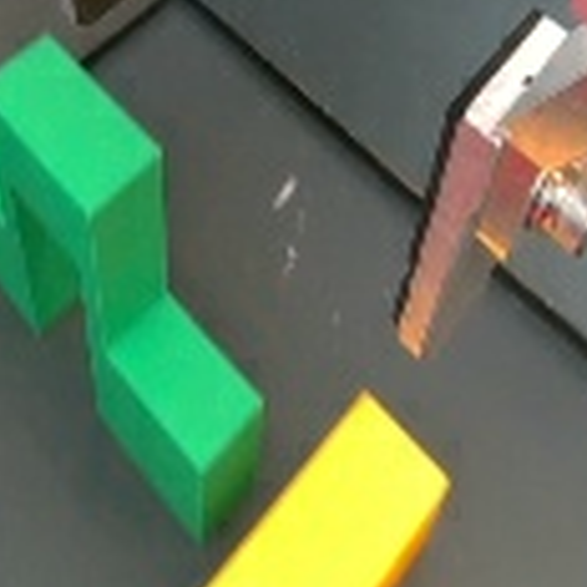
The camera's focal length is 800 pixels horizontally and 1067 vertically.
(1) What depth would a depth sensor at the camera report for the point at (43, 235), in mm? Tell me briefly.
Solution: Its depth is about 307 mm.
(2) How far off is the point at (118, 508) from the point at (382, 493), in mm? Tell me briefly.
Solution: About 100 mm, straight-line.
(3) Looking at this photo, what's the depth of the point at (83, 134), in mm? Tell me briefly.
Solution: Depth: 250 mm.
(4) what depth is the point at (118, 508) at
Give it in mm. Tell me briefly.
Solution: Close to 299 mm.
(5) What depth does the camera see the point at (159, 488) at, in mm? Tell me briefly.
Solution: It's 300 mm away.
(6) From the viewpoint of this shot, is the point at (159, 2) under 1000 mm away? Reply YES or NO.
Solution: YES
